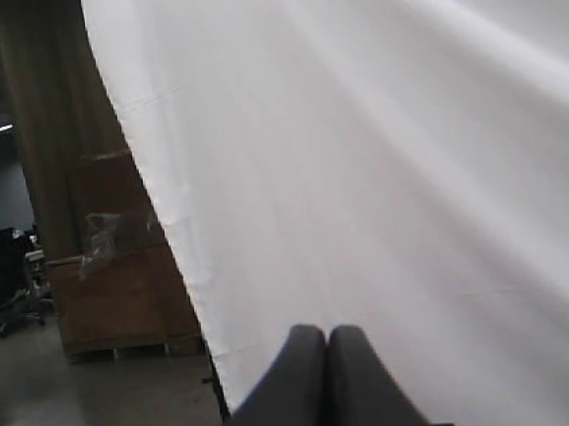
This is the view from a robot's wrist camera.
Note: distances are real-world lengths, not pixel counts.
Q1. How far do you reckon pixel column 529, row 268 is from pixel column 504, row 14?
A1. ~10.8 inches.

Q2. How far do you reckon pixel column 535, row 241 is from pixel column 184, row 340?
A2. ~100.9 inches.

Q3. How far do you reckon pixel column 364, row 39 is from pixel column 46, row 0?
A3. ~132.4 inches.

